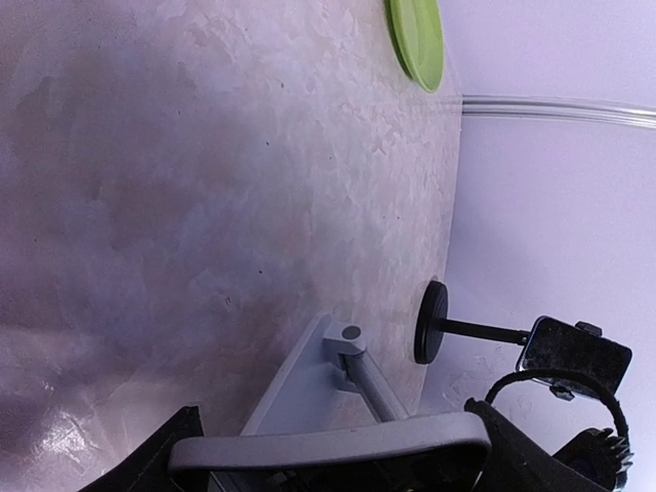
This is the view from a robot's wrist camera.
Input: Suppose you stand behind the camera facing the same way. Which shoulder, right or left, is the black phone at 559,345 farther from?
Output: left
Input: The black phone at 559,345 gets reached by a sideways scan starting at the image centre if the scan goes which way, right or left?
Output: right
